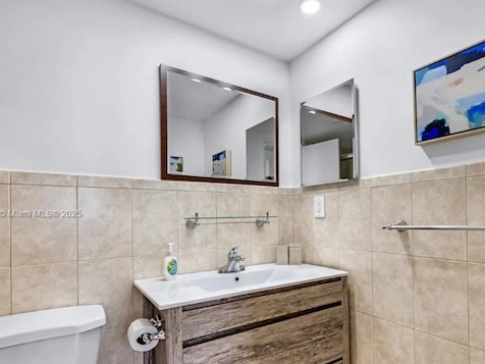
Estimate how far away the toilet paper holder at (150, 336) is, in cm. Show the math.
Endpoints: (137, 337), (165, 337)
Actual span ≈ 11.1 cm
Apparent span = 165 − 137 = 28 px
Focal length ≈ 300 px
Depth = focal length × actual span / apparent span = 300 × 11.1 / 28 = 118.9 cm
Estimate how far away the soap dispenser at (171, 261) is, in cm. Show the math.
Endpoints: (171, 242), (170, 280)
Actual span ≈ 18.8 cm
Apparent span = √((171 − 170)² + (280 − 242)²) = 38 px
Depth = focal length × actual span / apparent span = 300 × 18.8 / 38 = 148.4 cm
